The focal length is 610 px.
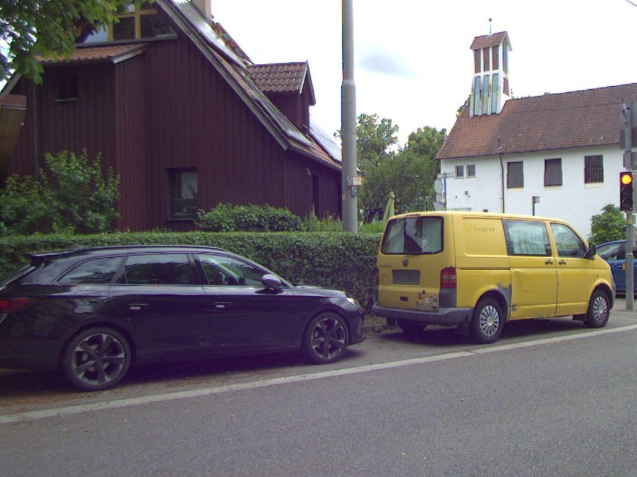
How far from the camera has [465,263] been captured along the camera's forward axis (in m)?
8.85

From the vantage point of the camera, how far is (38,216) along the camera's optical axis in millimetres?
14815

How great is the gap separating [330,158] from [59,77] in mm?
8496

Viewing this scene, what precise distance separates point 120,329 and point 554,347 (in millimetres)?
5652

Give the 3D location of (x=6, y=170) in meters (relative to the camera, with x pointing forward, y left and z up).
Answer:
(18.20, 8.92, 1.88)

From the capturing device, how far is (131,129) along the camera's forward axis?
16.6m

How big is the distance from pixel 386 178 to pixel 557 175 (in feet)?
112

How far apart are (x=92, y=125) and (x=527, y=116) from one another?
150ft

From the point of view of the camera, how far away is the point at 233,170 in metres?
16.4

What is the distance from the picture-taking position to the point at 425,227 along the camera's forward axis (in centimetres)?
914

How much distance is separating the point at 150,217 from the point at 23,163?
3.39 m

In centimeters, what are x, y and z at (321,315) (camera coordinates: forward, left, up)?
(768, -5, -93)

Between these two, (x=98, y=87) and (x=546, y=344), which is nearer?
(x=546, y=344)

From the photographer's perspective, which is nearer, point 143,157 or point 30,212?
point 30,212

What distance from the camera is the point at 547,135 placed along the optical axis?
1969 inches

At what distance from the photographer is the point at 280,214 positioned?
1567 cm

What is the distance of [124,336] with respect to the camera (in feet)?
21.7

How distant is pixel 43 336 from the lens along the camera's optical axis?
20.0ft

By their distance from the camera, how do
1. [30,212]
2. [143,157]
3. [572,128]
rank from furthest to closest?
[572,128] > [143,157] > [30,212]

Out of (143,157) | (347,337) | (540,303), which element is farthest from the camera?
(143,157)

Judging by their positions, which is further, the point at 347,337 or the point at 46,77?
the point at 46,77

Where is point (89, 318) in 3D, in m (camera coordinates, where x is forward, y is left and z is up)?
(6.48, 2.35, -0.79)

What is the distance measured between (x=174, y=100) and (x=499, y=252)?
1071 centimetres
